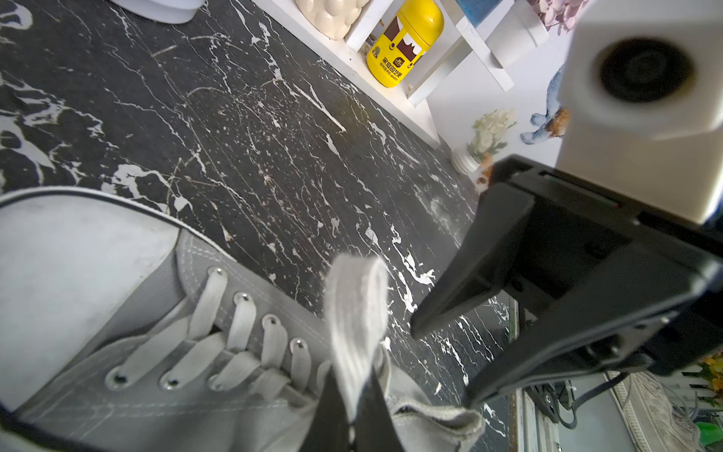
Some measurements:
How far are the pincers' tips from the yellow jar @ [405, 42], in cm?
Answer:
42.6
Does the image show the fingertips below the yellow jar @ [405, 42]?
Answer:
yes
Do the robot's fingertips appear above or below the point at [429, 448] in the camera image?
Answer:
above
